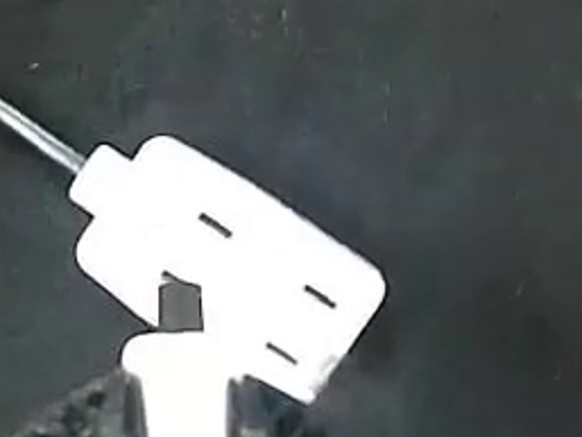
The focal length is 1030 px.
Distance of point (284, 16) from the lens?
approx. 19.2 cm
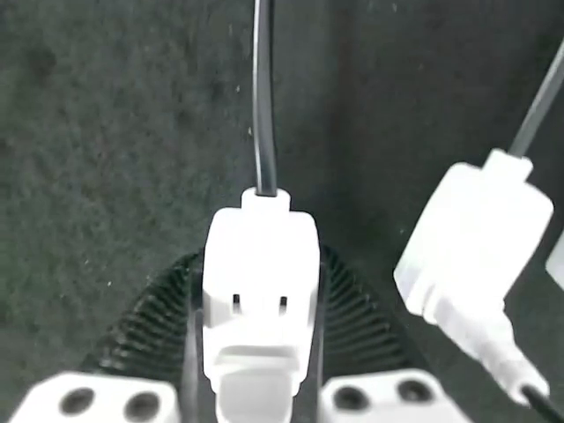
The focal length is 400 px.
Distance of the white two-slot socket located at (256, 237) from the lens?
approx. 10.5 cm
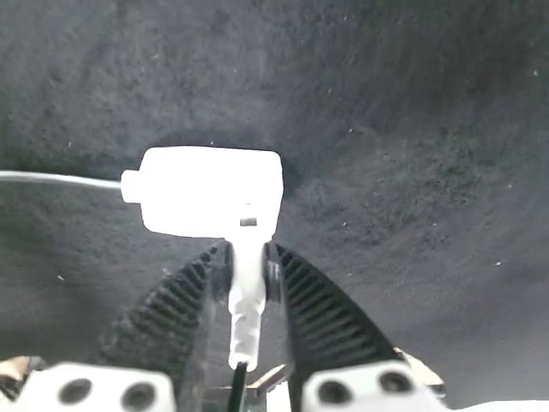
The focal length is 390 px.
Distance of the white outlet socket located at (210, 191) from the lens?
approx. 13.3 cm
